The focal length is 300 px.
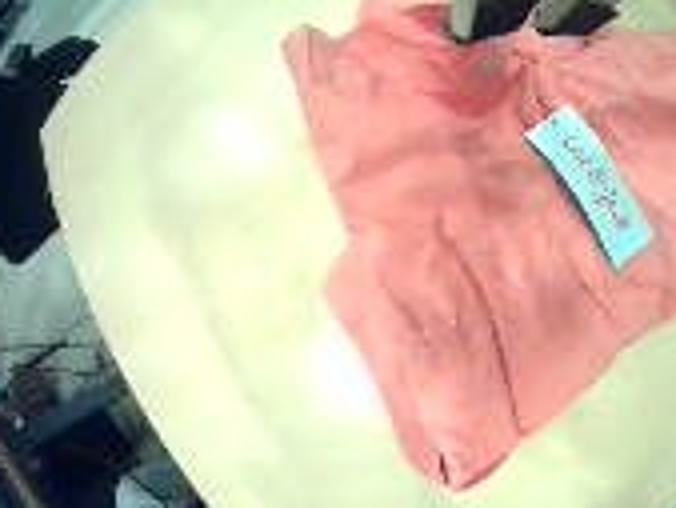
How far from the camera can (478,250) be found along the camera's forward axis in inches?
6.46

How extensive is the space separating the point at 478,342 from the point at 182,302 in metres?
0.237

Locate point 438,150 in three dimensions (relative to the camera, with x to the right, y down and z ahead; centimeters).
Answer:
(5.1, -5.8, 16.1)

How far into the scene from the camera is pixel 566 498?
155 mm

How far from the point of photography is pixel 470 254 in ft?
0.540

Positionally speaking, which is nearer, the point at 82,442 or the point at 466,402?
the point at 466,402

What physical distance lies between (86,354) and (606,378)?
2065 mm

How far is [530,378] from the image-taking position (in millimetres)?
148

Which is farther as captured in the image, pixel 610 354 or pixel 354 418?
pixel 354 418

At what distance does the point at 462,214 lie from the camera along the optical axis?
166mm

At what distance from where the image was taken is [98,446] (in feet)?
3.678

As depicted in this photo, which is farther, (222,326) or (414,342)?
(222,326)

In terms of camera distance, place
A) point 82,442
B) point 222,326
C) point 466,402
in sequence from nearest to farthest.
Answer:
point 466,402
point 222,326
point 82,442

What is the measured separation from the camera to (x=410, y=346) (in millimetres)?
135

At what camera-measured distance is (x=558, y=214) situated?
0.504 feet

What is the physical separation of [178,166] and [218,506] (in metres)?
0.362

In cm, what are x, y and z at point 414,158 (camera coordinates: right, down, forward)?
(3.9, -5.2, 16.1)

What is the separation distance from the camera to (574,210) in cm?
15.1

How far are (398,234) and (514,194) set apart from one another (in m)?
0.074

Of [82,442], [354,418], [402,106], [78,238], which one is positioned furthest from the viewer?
[82,442]

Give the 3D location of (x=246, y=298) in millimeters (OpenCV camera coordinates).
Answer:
(-72, 32, 231)

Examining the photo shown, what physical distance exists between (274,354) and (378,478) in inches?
5.49

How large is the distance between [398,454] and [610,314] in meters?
0.184
